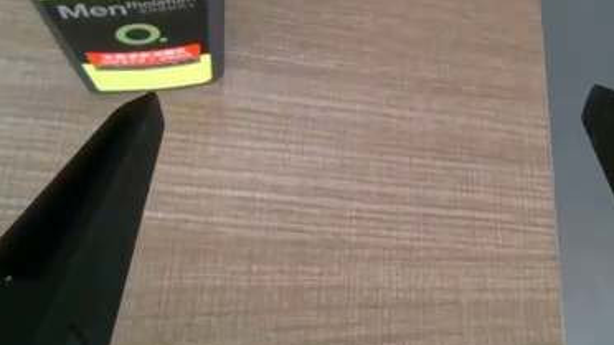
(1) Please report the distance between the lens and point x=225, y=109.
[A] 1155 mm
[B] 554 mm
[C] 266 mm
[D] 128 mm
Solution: C
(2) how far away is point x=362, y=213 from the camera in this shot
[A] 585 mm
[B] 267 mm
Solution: B
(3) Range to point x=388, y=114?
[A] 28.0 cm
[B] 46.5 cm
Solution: A
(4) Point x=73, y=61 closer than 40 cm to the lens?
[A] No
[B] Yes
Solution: B
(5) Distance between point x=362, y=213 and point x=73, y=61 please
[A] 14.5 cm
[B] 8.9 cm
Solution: A
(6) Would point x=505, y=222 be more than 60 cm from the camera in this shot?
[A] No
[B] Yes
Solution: A
